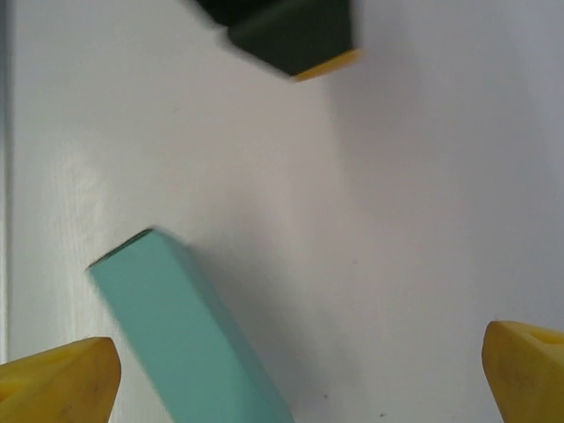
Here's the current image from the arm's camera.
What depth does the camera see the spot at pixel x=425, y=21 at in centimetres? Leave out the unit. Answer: 36
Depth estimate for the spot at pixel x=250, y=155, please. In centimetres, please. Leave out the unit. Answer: 31
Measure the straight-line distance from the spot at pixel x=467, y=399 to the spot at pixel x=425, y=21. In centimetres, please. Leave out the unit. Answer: 35
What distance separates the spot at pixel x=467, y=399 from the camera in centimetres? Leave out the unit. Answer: 29
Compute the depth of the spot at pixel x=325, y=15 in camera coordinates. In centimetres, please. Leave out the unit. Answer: 13
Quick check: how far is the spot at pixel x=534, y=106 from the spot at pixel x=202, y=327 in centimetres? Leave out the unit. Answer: 37
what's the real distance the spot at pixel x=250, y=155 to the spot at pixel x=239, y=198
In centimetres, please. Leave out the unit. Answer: 4
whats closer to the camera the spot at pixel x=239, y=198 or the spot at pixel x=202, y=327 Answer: spot at pixel x=202, y=327
